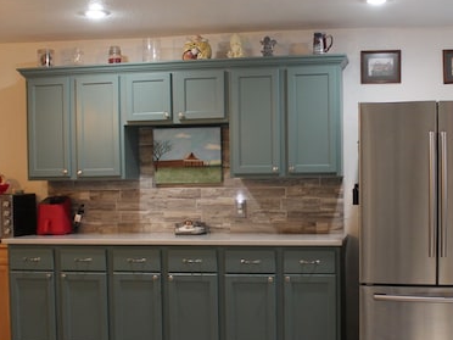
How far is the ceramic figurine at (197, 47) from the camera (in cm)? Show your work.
Edge pixels: (183, 49), (212, 49)
Physical size ≈ 21.4 cm
Size in the image = 212 − 183 = 29 px
Focal length ≈ 550 px
Distance = focal length × physical size / size in the image = 550 × 21.4 / 29 = 405.9 cm
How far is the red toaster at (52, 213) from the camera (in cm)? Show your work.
Edge pixels: (55, 195), (55, 235)
Physical size ≈ 30.6 cm
Size in the image = 235 − 195 = 40 px
Distance = focal length × physical size / size in the image = 550 × 30.6 / 40 = 420.8 cm
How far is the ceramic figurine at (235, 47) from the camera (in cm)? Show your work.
Edge pixels: (235, 33), (235, 58)
Physical size ≈ 17.9 cm
Size in the image = 58 − 33 = 25 px
Distance = focal length × physical size / size in the image = 550 × 17.9 / 25 = 393.8 cm
